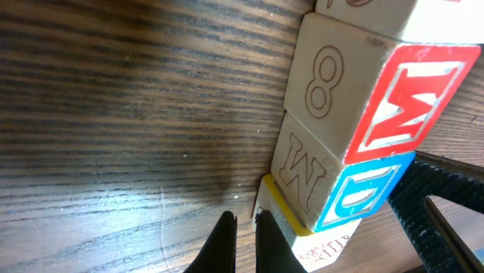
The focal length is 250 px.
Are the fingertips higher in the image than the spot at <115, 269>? Yes
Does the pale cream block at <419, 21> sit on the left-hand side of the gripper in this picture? No
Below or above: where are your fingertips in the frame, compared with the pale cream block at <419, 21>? Below
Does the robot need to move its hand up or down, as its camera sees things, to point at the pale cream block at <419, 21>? Up
